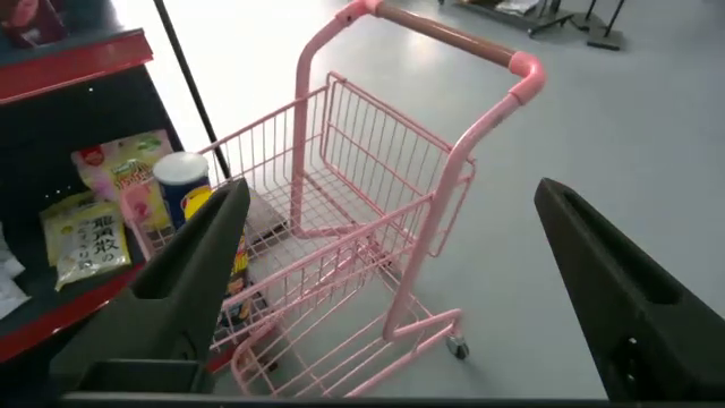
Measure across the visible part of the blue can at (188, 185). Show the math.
Actual size ≈ 6.1 cm
Edges: (162, 195), (208, 178)
Size in the image = √((208 − 162)² + (195 − 178)²) = 49 px
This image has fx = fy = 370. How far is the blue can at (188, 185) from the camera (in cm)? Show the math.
Distance from the camera = focal length × actual size ÷ size in the image = 370 × 6.1 ÷ 49 = 46.1 cm
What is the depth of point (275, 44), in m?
2.513
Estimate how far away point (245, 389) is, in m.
0.930
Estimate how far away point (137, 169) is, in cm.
71.0
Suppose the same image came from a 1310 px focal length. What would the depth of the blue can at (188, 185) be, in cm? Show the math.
Distance from the camera = focal length × actual size ÷ size in the image = 1310 × 6.1 ÷ 49 = 163.1 cm
